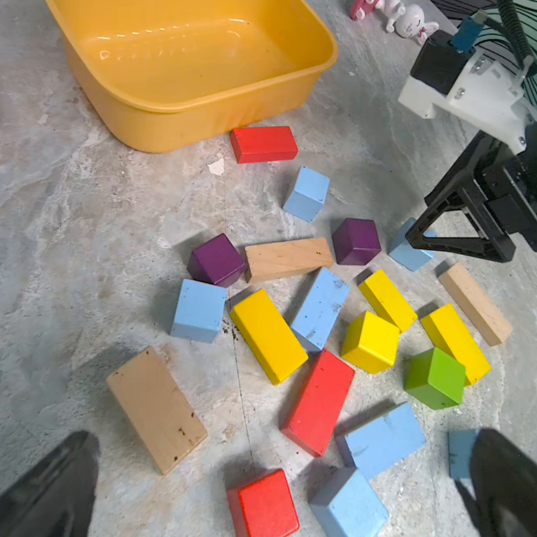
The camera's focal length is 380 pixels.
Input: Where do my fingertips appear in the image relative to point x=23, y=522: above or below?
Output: The fingertips appear above point x=23, y=522 in the image.
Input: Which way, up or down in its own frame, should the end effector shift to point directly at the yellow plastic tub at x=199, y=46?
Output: Move the gripper up.
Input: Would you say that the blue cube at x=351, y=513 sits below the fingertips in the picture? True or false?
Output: True.
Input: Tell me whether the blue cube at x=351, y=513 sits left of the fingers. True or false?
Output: false
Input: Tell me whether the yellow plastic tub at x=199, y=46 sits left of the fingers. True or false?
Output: true
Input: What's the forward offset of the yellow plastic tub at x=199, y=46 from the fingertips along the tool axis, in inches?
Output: Estimated 15.1 in.
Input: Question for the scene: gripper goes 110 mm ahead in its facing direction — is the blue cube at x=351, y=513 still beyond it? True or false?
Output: false
